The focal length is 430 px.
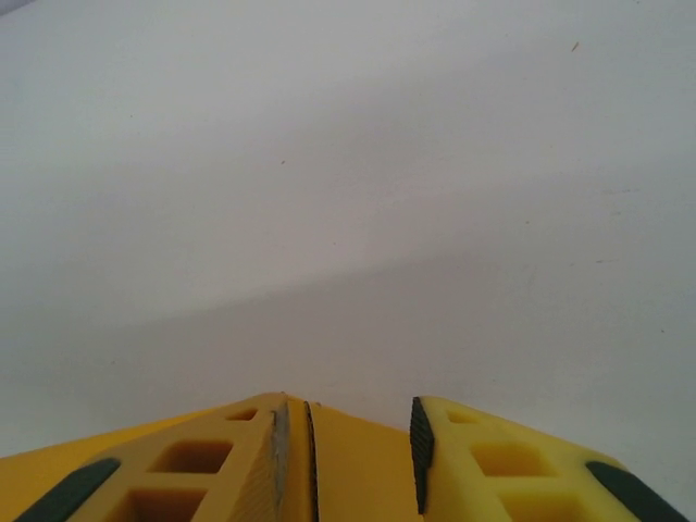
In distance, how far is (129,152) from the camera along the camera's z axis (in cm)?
33.1

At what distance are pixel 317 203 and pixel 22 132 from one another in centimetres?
34.9

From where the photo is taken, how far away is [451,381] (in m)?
0.188

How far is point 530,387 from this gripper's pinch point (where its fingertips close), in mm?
111

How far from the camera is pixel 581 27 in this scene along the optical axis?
8.79 inches

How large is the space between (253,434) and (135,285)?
0.794 feet

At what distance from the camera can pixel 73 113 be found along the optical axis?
383 mm

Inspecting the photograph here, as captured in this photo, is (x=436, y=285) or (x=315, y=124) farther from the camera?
(x=315, y=124)

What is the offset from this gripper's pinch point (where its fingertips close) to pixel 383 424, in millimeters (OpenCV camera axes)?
(14, 39, 98)

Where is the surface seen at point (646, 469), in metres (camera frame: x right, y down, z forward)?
(0.107, 0.076, 0.153)

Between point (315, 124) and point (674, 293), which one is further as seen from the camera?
point (315, 124)

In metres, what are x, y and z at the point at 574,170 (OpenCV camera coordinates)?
(0.106, -0.043, 0.199)

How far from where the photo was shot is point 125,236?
29.9 cm

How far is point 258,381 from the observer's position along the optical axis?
8.76 inches

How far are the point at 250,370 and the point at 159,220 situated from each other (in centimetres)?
13.4

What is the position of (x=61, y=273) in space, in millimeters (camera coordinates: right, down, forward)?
(-214, 10, 312)

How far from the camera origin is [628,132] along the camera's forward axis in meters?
0.196

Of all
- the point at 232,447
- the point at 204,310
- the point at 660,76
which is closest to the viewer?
the point at 232,447

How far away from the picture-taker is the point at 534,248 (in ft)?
0.636

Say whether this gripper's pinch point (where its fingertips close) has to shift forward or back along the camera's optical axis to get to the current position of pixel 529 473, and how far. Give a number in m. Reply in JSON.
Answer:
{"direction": "back", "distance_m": 0.025}

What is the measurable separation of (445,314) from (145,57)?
1.148 feet

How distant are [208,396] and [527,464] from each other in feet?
0.648

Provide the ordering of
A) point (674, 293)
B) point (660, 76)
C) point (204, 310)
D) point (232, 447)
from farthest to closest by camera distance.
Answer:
1. point (204, 310)
2. point (660, 76)
3. point (674, 293)
4. point (232, 447)

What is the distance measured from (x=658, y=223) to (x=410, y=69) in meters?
0.158

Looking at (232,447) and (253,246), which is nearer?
(232,447)

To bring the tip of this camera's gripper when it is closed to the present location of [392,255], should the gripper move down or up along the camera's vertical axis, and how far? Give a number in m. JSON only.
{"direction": "up", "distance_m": 0.038}

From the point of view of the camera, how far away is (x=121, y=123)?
0.350 metres
